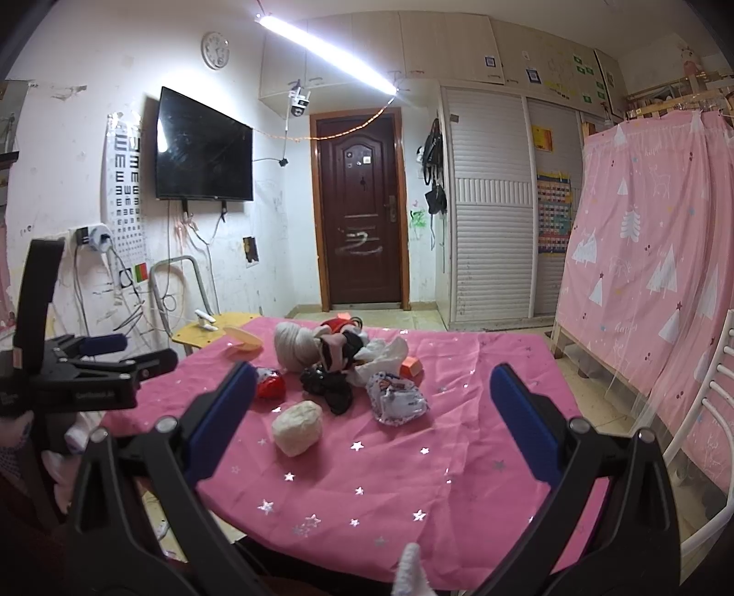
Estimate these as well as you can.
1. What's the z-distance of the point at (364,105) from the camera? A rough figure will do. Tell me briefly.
Somewhere near 2.3 metres.
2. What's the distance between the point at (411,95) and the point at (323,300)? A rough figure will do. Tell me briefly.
Looks like 2.2 metres.
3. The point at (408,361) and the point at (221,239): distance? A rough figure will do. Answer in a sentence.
It's about 1.6 metres.
